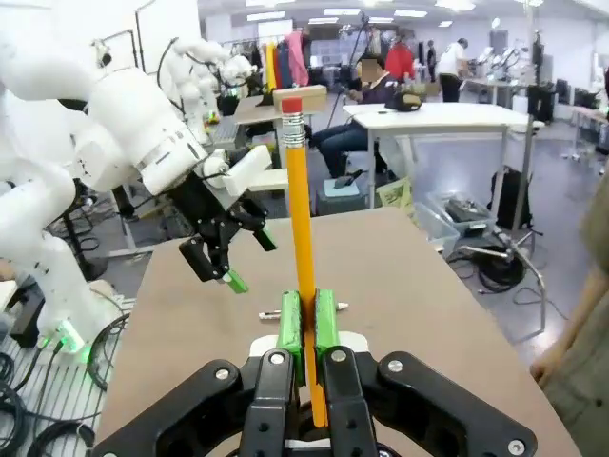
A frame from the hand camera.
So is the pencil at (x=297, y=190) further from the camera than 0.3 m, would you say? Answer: no
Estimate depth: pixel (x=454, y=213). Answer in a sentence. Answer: Along the camera's viewing axis, pixel (x=454, y=213) is 2.20 m out.
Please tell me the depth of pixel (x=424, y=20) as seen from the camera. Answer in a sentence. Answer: The camera sees pixel (x=424, y=20) at a depth of 4.52 m.
